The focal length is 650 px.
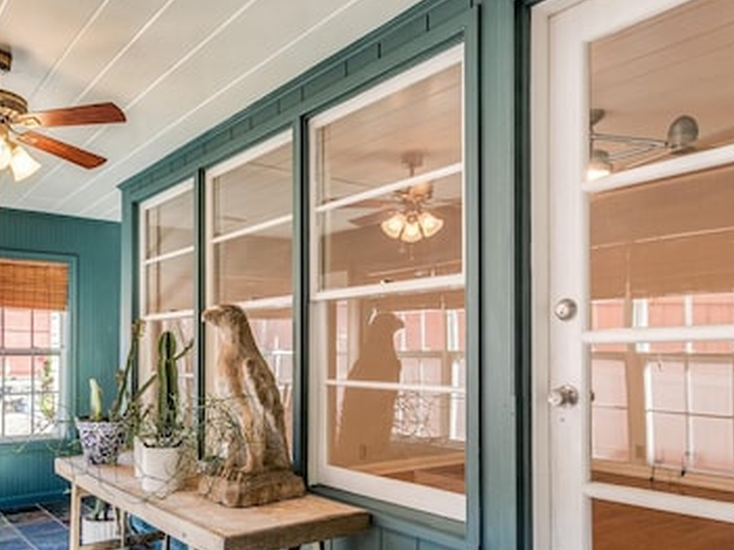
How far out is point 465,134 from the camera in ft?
7.44

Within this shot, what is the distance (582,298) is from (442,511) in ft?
2.94

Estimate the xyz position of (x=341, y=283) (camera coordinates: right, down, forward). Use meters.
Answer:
(-0.12, 0.04, 2.84)

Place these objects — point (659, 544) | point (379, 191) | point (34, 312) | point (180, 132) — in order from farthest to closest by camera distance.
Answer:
point (34, 312) → point (180, 132) → point (379, 191) → point (659, 544)

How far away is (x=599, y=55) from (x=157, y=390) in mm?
2346

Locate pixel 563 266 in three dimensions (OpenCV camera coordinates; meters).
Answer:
(0.57, -0.02, 2.05)

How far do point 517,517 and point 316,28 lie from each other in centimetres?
188

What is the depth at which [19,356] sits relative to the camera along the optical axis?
5.11 m

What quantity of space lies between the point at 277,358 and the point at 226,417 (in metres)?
0.50

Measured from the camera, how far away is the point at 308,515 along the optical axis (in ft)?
7.76

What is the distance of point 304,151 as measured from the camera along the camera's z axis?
3022mm

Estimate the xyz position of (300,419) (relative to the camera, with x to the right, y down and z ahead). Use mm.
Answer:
(-306, 651, 2871)

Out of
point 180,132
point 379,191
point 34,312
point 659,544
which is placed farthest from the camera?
point 34,312

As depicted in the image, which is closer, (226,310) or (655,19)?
(655,19)

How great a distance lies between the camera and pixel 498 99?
216cm

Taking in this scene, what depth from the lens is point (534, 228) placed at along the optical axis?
2.10 meters

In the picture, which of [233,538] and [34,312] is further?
[34,312]

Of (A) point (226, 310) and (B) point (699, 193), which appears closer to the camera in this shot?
(B) point (699, 193)

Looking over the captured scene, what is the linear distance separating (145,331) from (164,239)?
673mm

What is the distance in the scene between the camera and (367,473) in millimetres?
2650

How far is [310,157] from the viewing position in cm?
301

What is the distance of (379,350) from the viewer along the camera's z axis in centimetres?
266

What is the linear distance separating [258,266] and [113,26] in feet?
4.44
